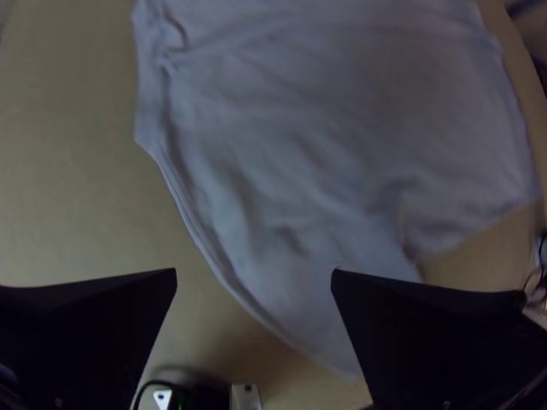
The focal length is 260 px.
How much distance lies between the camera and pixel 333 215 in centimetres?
24.3

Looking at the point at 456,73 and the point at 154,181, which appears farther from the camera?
the point at 456,73

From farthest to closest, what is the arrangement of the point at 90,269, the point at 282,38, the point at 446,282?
the point at 446,282 → the point at 282,38 → the point at 90,269

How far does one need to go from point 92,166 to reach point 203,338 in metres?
0.199

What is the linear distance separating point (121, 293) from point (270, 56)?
248mm

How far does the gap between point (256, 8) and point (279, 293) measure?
299mm

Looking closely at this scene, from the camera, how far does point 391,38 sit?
26.4 centimetres

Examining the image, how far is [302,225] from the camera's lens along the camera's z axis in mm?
238

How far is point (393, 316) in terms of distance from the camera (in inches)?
2.50

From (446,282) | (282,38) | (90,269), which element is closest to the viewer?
(90,269)

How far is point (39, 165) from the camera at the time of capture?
0.194 m

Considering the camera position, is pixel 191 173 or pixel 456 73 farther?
pixel 456 73

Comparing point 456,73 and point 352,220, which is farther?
point 456,73

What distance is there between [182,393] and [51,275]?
7.31 inches

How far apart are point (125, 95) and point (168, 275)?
0.684 feet

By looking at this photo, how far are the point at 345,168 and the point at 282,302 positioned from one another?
0.141 meters

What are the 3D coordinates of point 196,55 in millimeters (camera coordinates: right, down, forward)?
(-74, -149, 222)

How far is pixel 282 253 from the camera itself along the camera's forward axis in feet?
0.770

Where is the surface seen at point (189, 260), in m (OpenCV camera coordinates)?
(-0.074, 0.050, 0.223)

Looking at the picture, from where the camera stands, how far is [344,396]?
248mm

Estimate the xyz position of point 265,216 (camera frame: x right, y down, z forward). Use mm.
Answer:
(-7, 10, 232)

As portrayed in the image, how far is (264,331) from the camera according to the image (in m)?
0.233

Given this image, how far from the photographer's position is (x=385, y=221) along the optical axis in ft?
0.824
